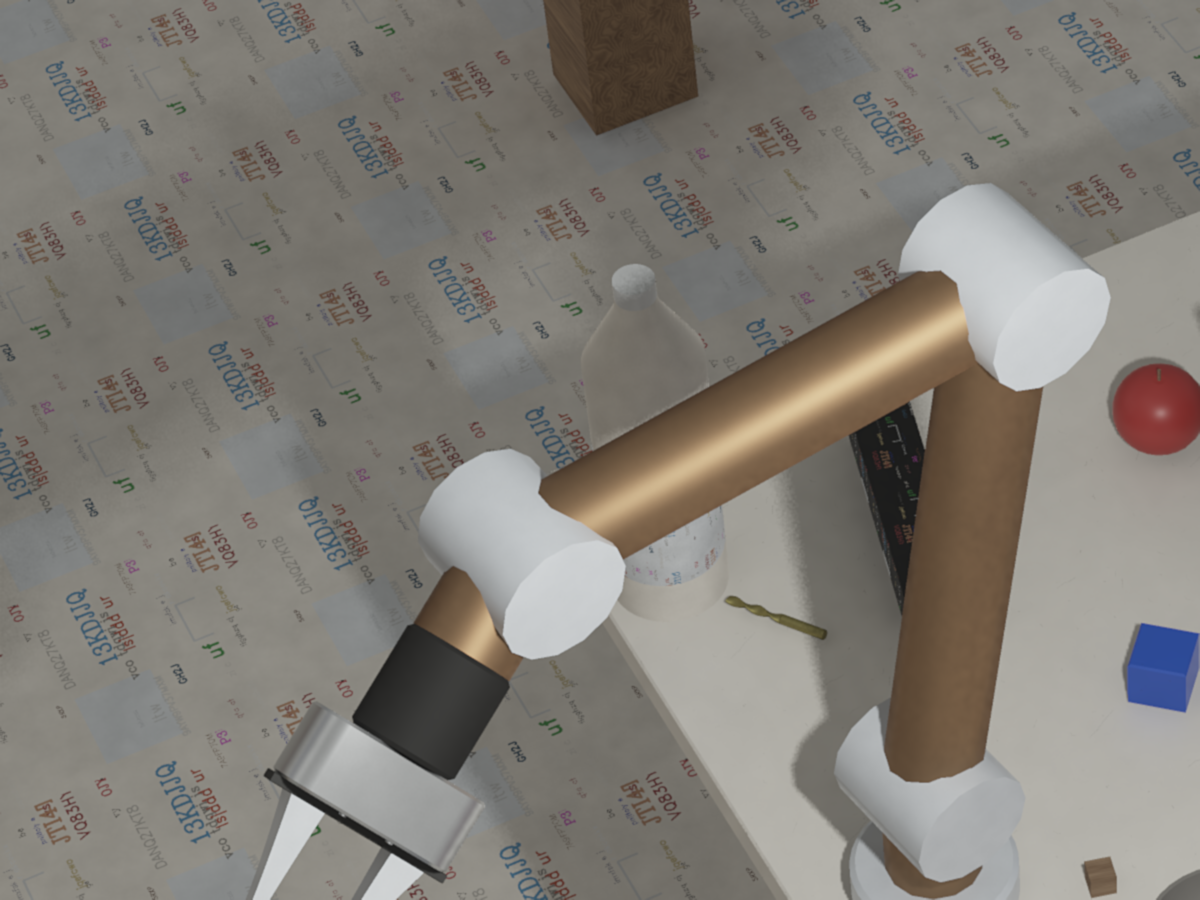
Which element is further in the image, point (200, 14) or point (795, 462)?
point (200, 14)

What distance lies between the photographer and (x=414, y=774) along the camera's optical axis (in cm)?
271.2

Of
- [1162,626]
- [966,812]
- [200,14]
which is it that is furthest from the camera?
[200,14]

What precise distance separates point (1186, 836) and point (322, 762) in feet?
2.376

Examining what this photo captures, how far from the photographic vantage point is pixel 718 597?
3.317 m

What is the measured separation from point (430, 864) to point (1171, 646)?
2.300 ft

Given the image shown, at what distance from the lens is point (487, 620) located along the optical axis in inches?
106.69

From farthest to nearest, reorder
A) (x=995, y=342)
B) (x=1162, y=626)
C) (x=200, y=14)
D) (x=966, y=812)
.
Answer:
(x=200, y=14), (x=1162, y=626), (x=966, y=812), (x=995, y=342)

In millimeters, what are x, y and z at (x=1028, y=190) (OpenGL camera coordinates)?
(438, 265, -4618)

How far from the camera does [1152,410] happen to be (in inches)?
131.16

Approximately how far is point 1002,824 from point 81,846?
1.352m

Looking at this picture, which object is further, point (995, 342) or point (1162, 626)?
point (1162, 626)

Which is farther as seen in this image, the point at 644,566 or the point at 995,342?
the point at 644,566

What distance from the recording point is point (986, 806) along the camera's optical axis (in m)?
2.999

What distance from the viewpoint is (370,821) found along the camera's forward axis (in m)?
2.707

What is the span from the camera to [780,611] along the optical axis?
330.6 centimetres

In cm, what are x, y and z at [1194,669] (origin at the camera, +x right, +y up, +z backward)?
(42.2, -15.6, -320.9)

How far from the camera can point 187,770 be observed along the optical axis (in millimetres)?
4197

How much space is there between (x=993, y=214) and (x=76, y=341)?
2018mm

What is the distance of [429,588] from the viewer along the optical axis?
432.3cm

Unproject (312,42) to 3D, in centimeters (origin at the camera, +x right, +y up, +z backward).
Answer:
(-31.0, 44.0, -487.5)

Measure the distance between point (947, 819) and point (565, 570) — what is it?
1.352ft

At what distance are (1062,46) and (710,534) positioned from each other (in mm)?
1624
